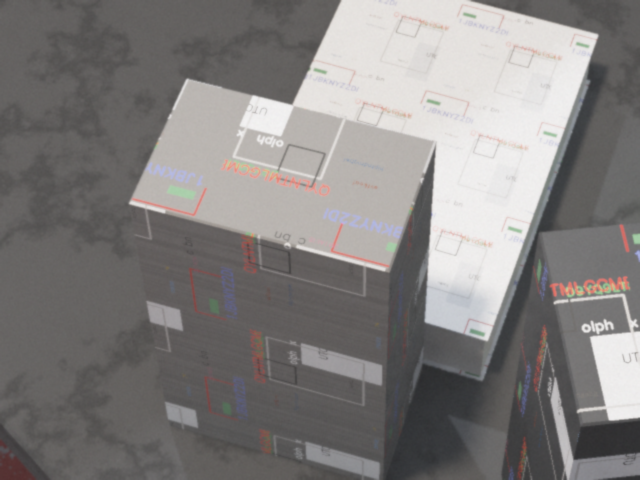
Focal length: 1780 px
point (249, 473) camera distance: 0.76 metres
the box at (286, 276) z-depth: 0.64 metres
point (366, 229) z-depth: 0.62 metres
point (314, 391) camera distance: 0.70 metres
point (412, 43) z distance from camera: 0.84 metres
